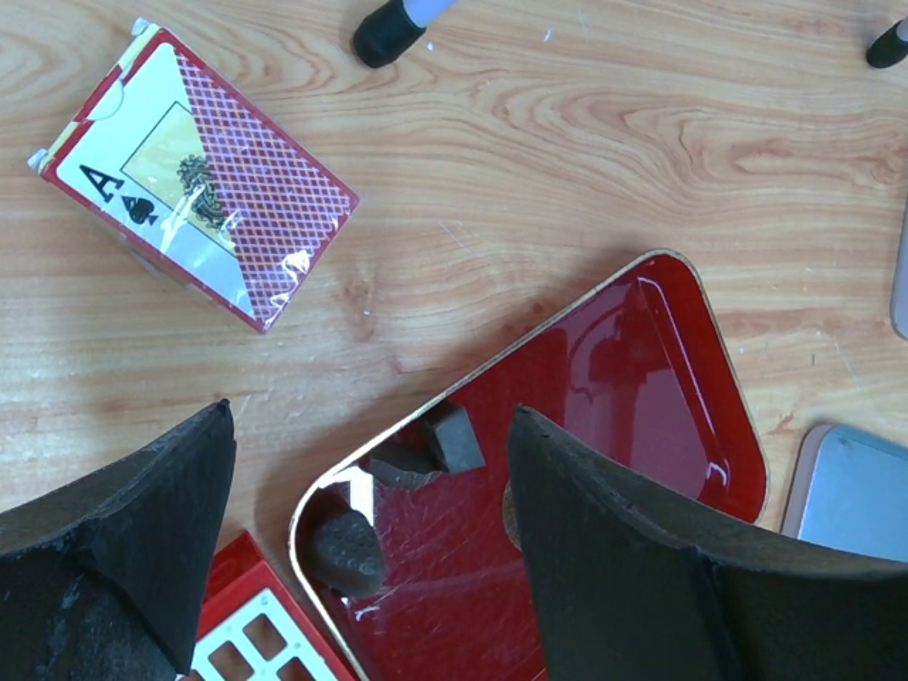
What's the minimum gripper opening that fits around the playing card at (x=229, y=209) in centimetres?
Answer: 9.1
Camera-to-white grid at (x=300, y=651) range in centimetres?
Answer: 22.0
